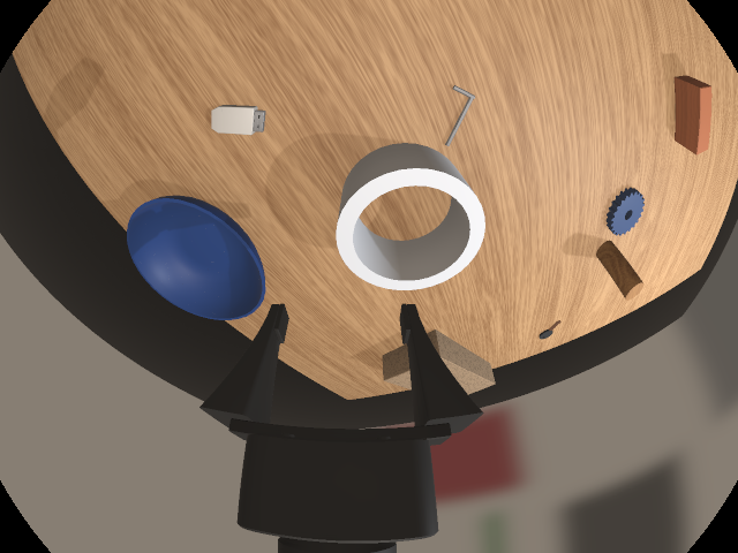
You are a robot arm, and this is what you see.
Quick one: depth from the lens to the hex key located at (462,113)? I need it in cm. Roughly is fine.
~14 centimeters.

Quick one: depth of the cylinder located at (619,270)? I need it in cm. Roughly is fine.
~19 centimeters.

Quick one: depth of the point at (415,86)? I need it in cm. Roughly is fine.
~13 centimeters.

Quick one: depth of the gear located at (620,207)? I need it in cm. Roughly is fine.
~17 centimeters.

